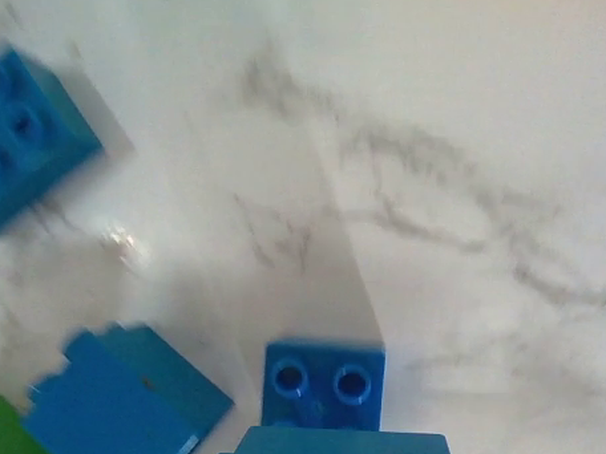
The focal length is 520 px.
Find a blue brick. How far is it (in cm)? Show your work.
Pixel: (322, 384)
Opposite edges: (265, 380), (381, 388)
Apparent span = √((381 - 265)² + (388 - 380)²) = 116 px
Physical span ≈ 3.0 cm
Distance = focal length × physical span / apparent span = 520 × 3.0 / 116 = 13.4 cm
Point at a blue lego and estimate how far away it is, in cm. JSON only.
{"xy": [3, 138], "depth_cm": 14.3}
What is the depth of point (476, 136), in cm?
14.5
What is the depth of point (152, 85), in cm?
15.7
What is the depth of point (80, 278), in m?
0.17
